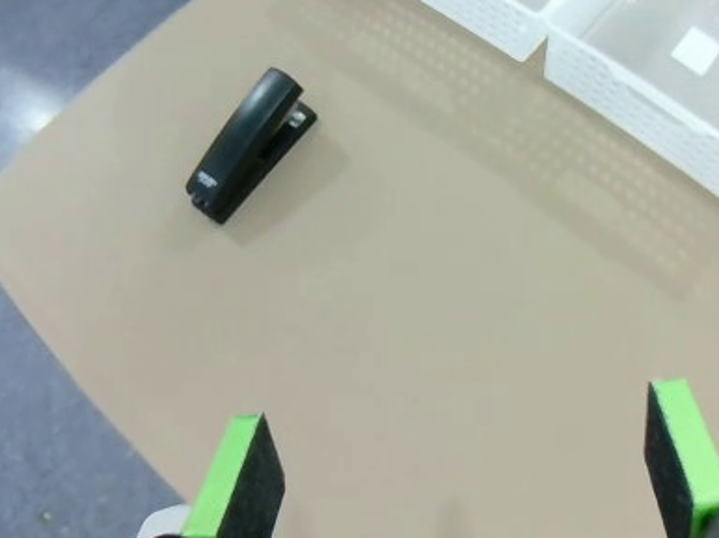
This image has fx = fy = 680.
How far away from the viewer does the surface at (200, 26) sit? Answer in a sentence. Looking through the camera, the surface at (200, 26) is about 58.5 cm away.
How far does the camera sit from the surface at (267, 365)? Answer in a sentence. The surface at (267, 365) lies at roughly 47.2 cm from the camera.
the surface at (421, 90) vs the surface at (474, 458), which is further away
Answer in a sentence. Of the surface at (421, 90) and the surface at (474, 458), the more distant from the viewpoint is the surface at (421, 90).
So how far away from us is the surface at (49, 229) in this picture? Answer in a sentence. In camera coordinates, the surface at (49, 229) has a depth of 51.9 cm.
